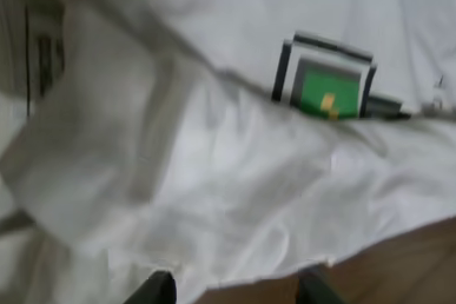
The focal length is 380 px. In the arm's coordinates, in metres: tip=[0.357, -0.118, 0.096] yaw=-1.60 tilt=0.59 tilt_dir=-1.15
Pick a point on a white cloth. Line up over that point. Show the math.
White cloth: pixel (174, 176)
Going straight down, the gripper lands at: (134, 205)
Offset right in the picture ~ 0.021 m
Offset up in the picture ~ 0.007 m
Picture right, in the arm's axes = (cos(yaw), sin(yaw)) = (cos(-1.60), sin(-1.60)) = (-0.029, -1.000)
Picture up, in the arm's axes = (-sin(yaw), cos(yaw)) = (1.000, -0.029)
Move = offset right * picture right + offset up * picture up = 0.021 * (-0.029, -1.000) + 0.007 * (1.000, -0.029) = (0.006, -0.021) m
Target = tip + move = (0.357, -0.118) + (0.006, -0.021) = (0.363, -0.139) m
Length of the move = sqrt(0.006**2 + (-0.021)**2) = 0.022 m
Lined up to begin with (within 0.02 m)? 0.022 >= 0.02, so no
